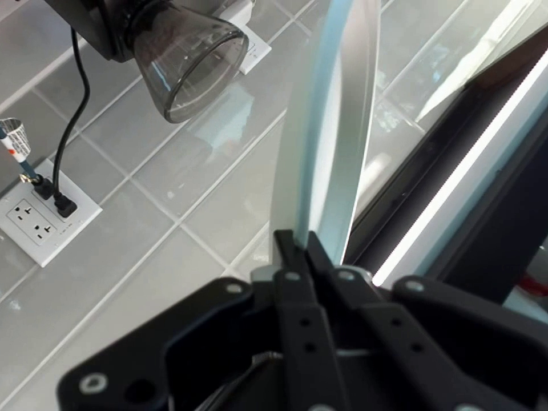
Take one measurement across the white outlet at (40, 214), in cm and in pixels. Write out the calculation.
Real size ~ 11.6 cm
Edges: (14, 241), (72, 182)
Size in pixels = sqrt((72 - 14)**2 + (241 - 182)**2) = 83 px
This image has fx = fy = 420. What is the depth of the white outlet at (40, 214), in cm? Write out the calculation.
Depth = focal length * real size / size in pixels = 420 * 11.6 / 83 = 58.7 cm
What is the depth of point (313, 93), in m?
0.15
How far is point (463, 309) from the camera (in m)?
0.11
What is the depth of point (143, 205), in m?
0.64
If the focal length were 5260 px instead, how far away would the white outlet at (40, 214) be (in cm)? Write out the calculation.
Depth = focal length * real size / size in pixels = 5260 * 11.6 / 83 = 735.1 cm
